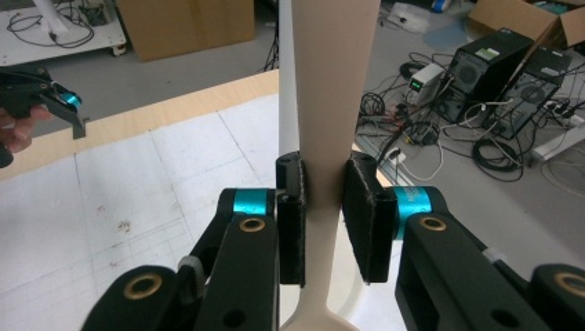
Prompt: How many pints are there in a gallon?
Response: There are eight pints in a gallon.

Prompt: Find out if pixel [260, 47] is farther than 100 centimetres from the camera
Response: Yes.

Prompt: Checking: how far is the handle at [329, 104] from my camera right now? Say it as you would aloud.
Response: Eight centimetres.

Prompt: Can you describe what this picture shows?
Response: A black gripper with blue bands holds a pale, upright object over a table covered in white sheeting, with another gripper held by a hand at the left and cables and electronic equipment on the grey floor behind.

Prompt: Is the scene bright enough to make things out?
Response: Yes, the lighting is even and bright enough to see things clearly.

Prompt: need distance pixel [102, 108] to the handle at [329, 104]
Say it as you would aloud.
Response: One hundred seventy-seven centimetres.

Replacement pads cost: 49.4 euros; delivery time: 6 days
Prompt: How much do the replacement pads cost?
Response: 49.4 euros

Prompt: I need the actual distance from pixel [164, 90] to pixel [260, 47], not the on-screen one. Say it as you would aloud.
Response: Sixty-nine centimetres.

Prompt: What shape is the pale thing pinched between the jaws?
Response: It is long and slim, narrowing toward the lower part and flaring out at the bottom.

